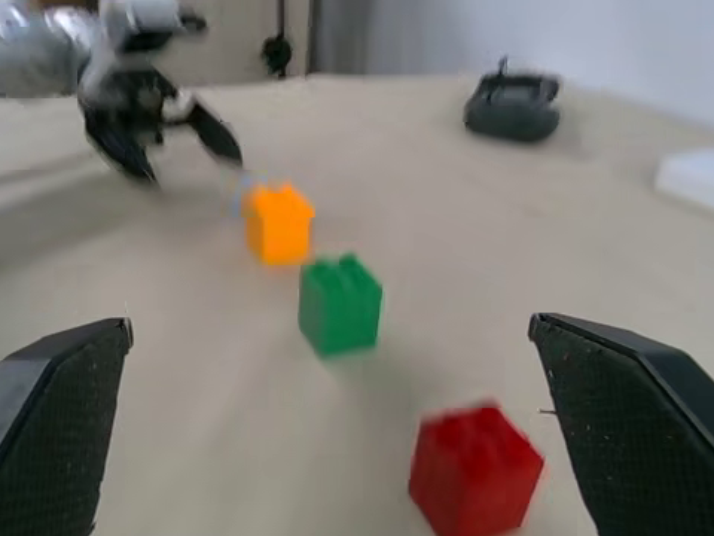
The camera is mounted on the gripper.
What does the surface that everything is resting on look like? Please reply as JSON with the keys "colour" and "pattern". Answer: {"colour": "beige", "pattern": "plain"}
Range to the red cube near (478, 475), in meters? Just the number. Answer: 0.193
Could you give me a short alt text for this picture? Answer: Colourful blocks on a pale surface near robot grippers
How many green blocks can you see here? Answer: Just one
